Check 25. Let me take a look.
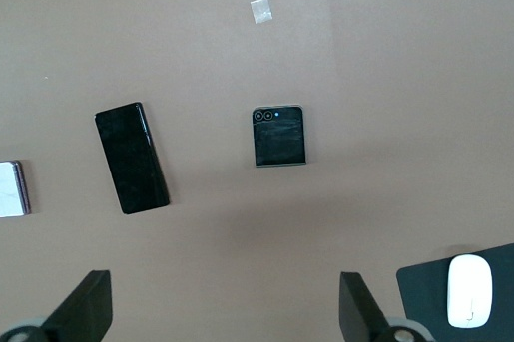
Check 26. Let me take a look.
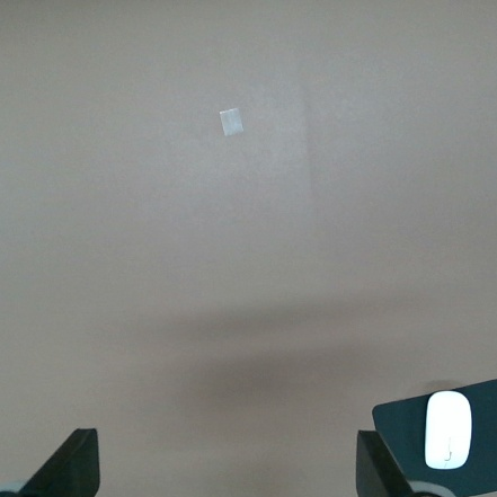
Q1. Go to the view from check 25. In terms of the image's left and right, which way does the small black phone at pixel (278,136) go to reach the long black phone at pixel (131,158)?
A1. Left

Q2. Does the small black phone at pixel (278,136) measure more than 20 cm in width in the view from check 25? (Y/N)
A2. N

